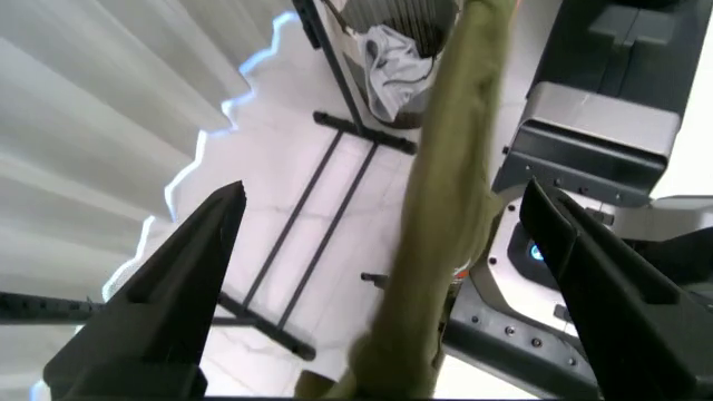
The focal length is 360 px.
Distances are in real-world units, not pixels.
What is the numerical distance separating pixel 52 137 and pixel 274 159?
0.634 meters

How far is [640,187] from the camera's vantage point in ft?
1.236

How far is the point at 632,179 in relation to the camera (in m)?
0.376

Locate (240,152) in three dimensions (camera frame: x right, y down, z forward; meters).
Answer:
(-0.431, -0.189, 1.366)

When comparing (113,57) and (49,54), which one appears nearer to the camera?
(49,54)

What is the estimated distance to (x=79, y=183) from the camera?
1.050 meters

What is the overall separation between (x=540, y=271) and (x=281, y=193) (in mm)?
1012

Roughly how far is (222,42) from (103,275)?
93.3 cm

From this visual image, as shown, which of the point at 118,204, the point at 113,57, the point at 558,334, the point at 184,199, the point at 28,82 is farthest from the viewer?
the point at 184,199

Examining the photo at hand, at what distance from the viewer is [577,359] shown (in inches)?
13.42

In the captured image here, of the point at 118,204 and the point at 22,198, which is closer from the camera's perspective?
the point at 22,198

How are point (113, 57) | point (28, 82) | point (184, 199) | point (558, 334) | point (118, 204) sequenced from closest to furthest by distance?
point (558, 334), point (28, 82), point (113, 57), point (118, 204), point (184, 199)

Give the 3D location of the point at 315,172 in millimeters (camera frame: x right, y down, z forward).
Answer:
(-133, -104, 1263)

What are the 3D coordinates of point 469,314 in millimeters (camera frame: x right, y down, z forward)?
(117, 115, 367)

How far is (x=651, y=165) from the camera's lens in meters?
0.361

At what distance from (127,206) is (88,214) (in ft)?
0.361

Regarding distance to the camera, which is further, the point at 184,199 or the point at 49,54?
the point at 184,199

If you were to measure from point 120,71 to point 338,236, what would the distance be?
81.2cm

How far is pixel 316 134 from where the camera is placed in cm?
131.3

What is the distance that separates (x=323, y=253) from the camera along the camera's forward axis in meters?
1.157

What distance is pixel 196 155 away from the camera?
138.9 centimetres

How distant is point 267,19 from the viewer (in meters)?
1.461

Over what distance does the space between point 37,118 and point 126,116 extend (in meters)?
0.218
